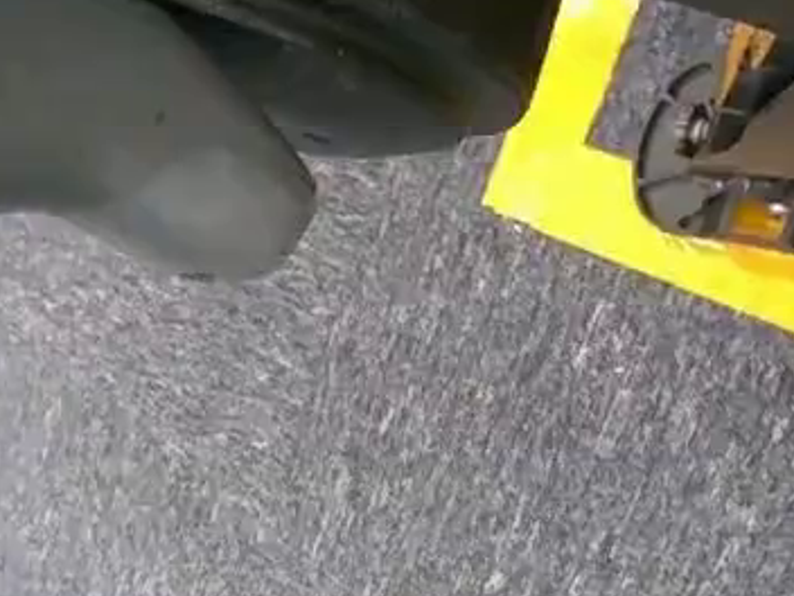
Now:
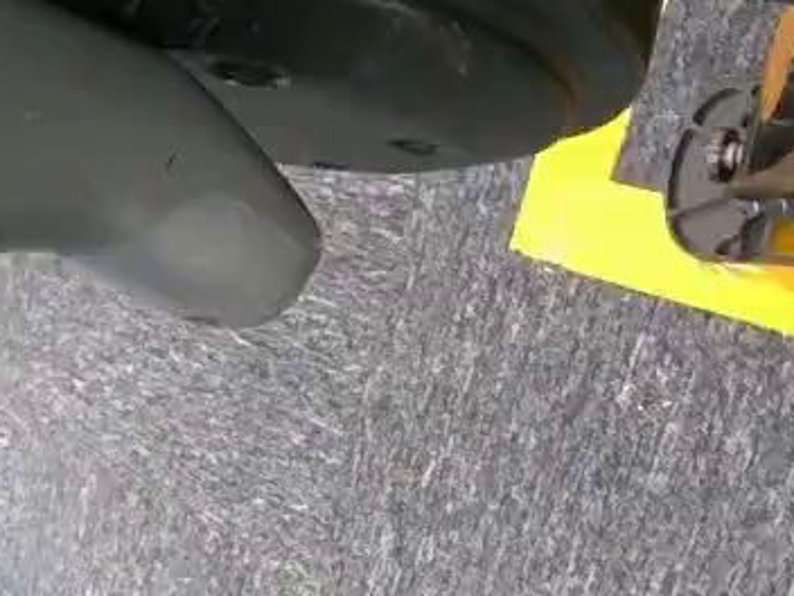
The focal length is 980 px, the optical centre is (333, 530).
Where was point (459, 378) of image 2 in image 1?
[423, 329]
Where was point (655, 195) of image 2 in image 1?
[625, 162]
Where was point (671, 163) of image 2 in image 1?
[643, 132]
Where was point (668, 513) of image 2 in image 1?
[612, 477]
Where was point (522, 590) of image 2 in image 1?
[468, 541]
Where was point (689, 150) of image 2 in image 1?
[660, 121]
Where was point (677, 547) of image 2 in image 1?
[619, 511]
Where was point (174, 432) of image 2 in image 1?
[142, 360]
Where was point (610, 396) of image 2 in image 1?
[566, 358]
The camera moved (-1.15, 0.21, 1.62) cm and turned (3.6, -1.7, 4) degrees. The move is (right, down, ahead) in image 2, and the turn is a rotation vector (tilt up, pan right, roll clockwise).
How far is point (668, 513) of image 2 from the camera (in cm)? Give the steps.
In image 1: (612, 477)
Lens distortion: small
Without the rotation = (612, 477) rotated by (-3.6, 1.7, -4) degrees = (641, 518)
Shift in x = 641 - 668 = -27 px
Pixels from centre = 641 - 333 = 308 px
Depth = (focal length * move right - pixels from centre * move ahead) / shift = (980 * (-1.15) - 308 * 1.62) / (-27) = (-1127 - 498.96) / (-27) = -1625.96 / (-27) = 60.2 cm
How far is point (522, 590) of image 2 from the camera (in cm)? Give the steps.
In image 1: (468, 541)
Lens distortion: small
Without the rotation = (468, 541) rotated by (-3.6, 1.7, -4) degrees = (501, 592)
Shift in x = 501 - 522 = -21 px
Pixels from centre = 501 - 333 = 168 px
Depth = (focal length * move right - pixels from centre * move ahead) / shift = (980 * (-1.15) - 168 * 1.62) / (-21) = (-1127 - 272.16) / (-21) = -1399.16 / (-21) = 66.6 cm
